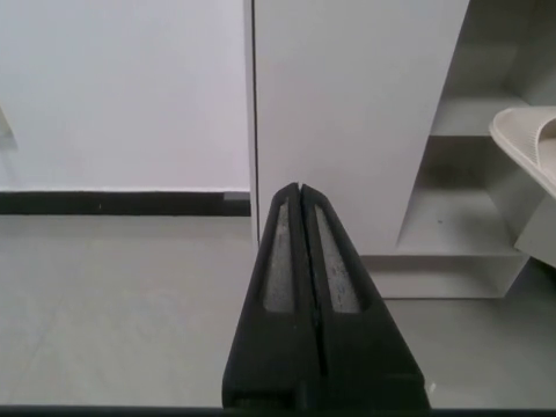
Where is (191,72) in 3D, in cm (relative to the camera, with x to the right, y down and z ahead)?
(-14.6, -23.0, 63.8)

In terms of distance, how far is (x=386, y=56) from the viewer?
406mm

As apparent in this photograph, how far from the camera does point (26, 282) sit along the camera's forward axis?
68.0 centimetres

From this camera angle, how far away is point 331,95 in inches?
16.98

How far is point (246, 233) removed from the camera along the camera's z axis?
0.772 meters

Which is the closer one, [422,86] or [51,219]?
[422,86]

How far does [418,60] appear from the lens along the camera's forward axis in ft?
1.343

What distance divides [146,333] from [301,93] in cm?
45.4

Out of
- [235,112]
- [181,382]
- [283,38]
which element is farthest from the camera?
[235,112]

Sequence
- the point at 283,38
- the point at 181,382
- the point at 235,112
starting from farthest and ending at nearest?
the point at 235,112
the point at 181,382
the point at 283,38

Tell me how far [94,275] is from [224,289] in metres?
0.246

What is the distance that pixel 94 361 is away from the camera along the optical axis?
577mm

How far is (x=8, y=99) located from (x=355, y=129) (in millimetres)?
611

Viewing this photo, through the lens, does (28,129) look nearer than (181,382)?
No

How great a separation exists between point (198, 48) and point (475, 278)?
624 millimetres

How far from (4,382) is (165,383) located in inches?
9.68

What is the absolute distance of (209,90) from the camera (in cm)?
65.7

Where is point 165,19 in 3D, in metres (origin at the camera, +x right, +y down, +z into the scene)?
(-0.178, -0.297, 0.590)

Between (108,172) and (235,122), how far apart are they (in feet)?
0.917

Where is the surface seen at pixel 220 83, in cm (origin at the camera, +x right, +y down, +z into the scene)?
(-9.9, -21.4, 64.8)

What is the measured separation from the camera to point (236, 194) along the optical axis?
30.78 inches

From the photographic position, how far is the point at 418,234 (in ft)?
2.050
